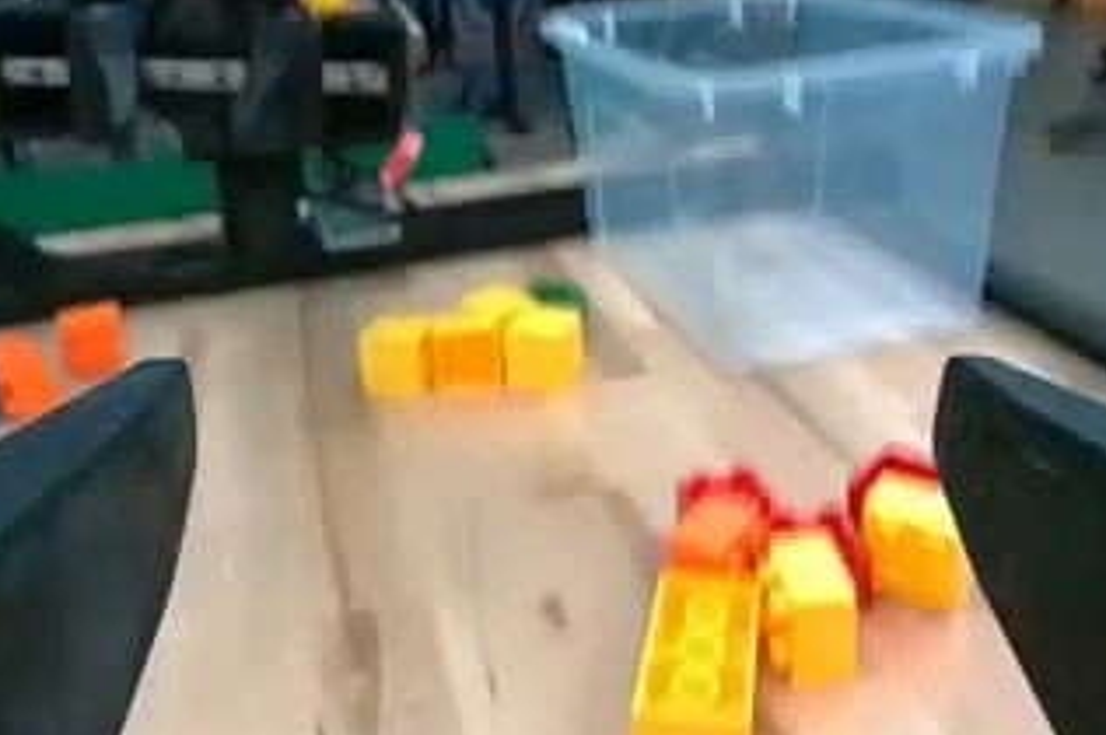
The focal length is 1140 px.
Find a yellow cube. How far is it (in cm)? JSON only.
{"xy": [540, 330], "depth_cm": 54.4}
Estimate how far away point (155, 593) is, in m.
0.095
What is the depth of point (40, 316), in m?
0.685
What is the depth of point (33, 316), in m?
0.684
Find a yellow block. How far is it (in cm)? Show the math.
Position in the image: (687, 705)
Endpoints: (641, 672), (752, 678)
Apparent size = sqrt((752 - 641)**2 + (678 - 672)**2) = 111 px
Real size ~ 3.2 cm
Distance from the camera = focal length * real size / apparent size = 1140 * 3.2 / 111 = 32.9 cm
